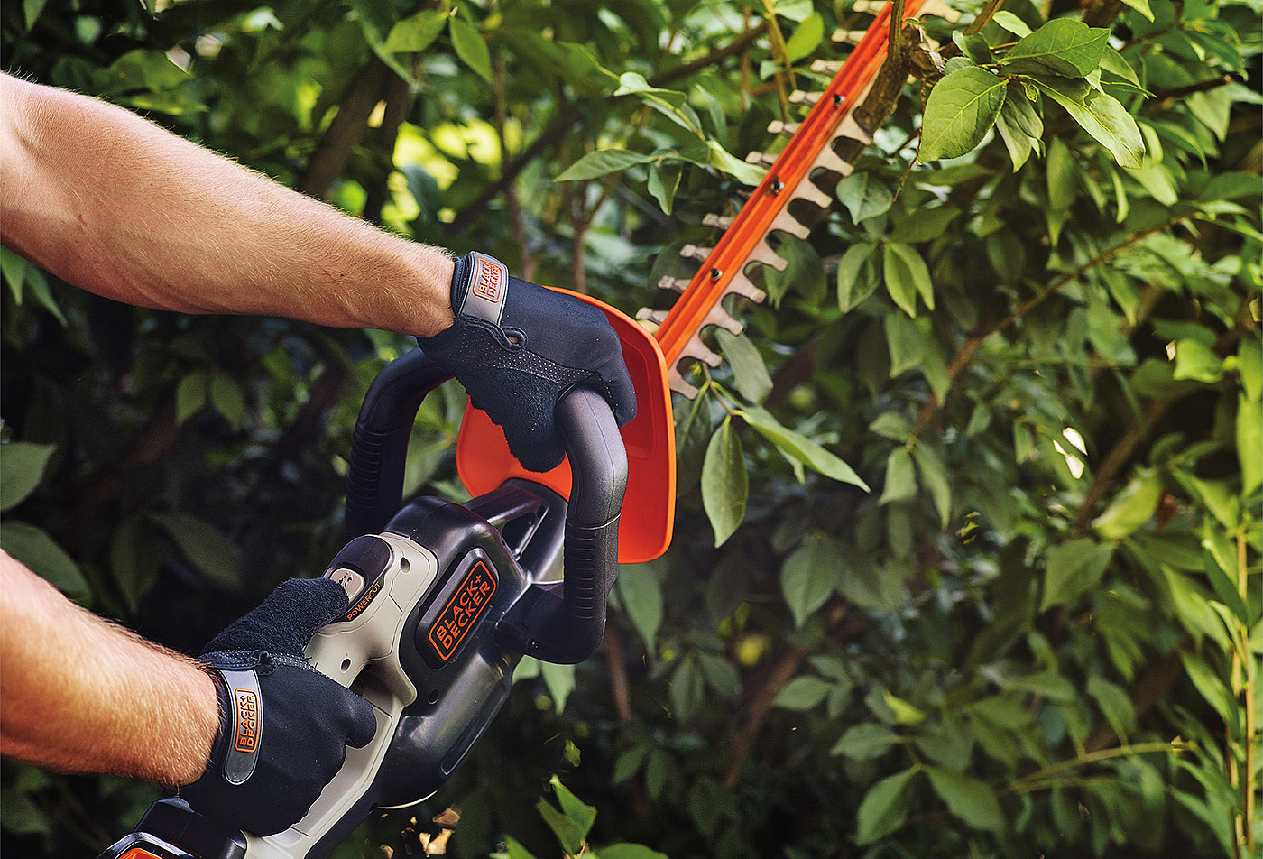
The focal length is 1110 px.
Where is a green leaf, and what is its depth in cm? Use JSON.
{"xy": [801, 447], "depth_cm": 78.4}
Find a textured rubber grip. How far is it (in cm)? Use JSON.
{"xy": [583, 540], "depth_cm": 65.6}
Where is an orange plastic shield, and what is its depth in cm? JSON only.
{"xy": [638, 441], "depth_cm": 72.8}
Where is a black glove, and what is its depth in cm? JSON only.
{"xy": [275, 713], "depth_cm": 59.6}
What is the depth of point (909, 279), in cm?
83.1
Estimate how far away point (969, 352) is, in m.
0.992
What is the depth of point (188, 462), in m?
1.143
